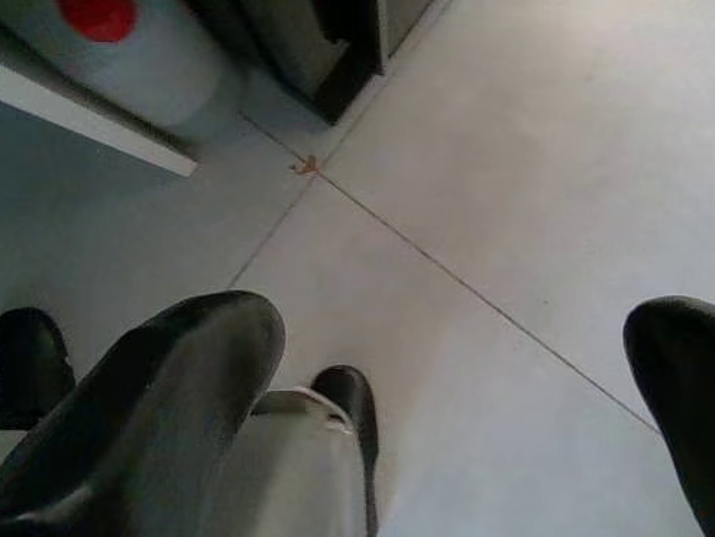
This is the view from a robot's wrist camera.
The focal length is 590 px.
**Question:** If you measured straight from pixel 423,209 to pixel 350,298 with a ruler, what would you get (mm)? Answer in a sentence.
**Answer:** Between pixel 423,209 and pixel 350,298, the distance is 123 mm.

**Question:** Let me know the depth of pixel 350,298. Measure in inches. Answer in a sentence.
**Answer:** Seen from the camera, pixel 350,298 lies at a depth of 25 in.

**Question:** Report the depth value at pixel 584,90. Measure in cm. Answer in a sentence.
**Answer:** From the viewpoint of this photo, pixel 584,90 is 62 cm away.

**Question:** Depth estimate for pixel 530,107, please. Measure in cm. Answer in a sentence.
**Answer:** Looking through the camera, pixel 530,107 is about 62 cm away.

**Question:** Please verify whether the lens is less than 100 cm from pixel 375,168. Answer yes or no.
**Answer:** yes

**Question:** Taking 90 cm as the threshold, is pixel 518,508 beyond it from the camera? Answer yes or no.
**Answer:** no

